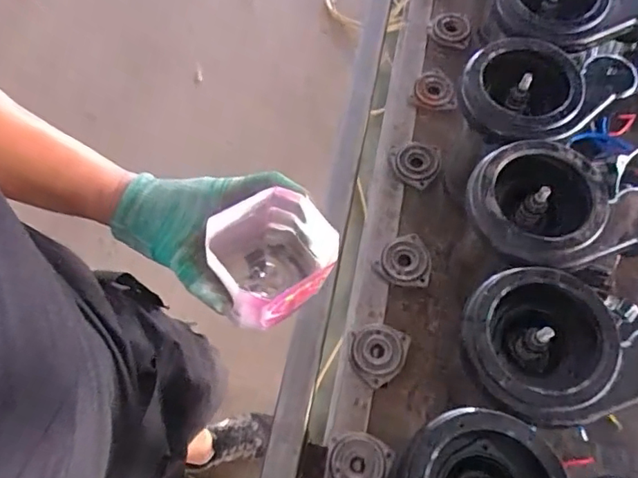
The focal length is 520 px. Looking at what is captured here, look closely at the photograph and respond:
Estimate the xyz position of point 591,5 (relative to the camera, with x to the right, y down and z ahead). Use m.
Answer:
(0.284, -0.244, 0.545)

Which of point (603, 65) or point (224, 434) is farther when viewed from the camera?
point (224, 434)

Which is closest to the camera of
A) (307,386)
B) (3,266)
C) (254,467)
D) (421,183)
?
(3,266)

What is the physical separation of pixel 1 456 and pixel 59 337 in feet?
0.249

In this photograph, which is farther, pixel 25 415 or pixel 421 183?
pixel 421 183

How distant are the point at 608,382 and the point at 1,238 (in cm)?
41.7

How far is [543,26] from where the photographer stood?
1.816 ft

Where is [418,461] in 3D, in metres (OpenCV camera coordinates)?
(0.070, 0.157, 0.369)

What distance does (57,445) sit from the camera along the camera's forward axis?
1.056 feet

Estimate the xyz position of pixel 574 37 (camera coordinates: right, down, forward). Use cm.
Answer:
(26.5, -20.9, 54.0)

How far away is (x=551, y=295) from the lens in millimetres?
425

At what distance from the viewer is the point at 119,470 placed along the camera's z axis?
1.454 feet

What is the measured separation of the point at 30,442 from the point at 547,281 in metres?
0.381

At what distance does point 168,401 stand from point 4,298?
0.309 metres

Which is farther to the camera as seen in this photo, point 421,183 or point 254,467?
point 254,467

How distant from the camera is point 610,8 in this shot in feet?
1.771

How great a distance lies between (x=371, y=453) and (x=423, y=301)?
0.200m

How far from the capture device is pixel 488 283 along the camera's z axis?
0.421 meters

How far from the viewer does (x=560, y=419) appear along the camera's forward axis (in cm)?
38.3

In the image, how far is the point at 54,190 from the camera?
0.411m

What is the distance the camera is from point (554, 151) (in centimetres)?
47.1

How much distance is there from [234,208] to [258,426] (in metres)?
1.002

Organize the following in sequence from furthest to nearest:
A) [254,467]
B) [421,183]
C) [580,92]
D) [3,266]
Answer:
[254,467] → [421,183] → [580,92] → [3,266]
